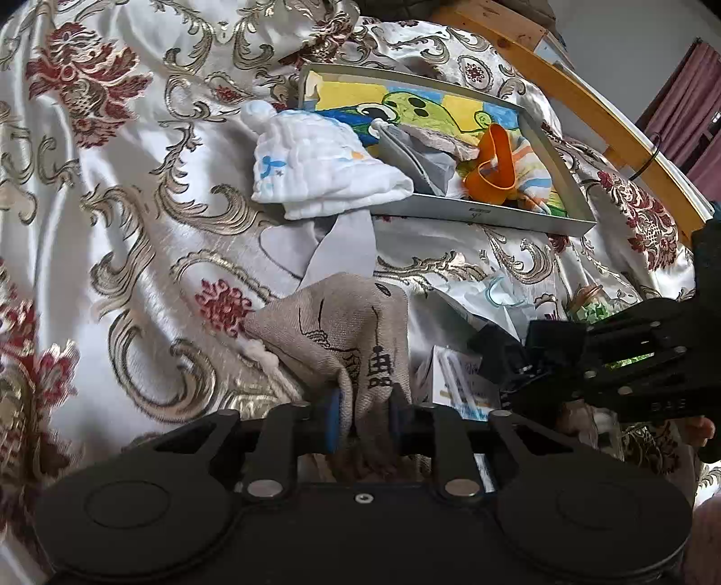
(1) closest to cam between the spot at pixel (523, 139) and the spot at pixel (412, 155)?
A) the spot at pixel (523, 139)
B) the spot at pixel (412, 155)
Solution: B
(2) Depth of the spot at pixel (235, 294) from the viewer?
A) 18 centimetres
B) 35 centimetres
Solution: A
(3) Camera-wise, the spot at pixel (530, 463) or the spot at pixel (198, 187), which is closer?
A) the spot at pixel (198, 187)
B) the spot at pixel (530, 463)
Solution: B
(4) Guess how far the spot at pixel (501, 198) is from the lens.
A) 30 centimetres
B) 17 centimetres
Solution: A
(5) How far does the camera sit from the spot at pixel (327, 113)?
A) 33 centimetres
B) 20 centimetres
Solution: A
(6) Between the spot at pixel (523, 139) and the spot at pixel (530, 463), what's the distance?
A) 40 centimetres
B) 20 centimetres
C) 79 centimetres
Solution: A
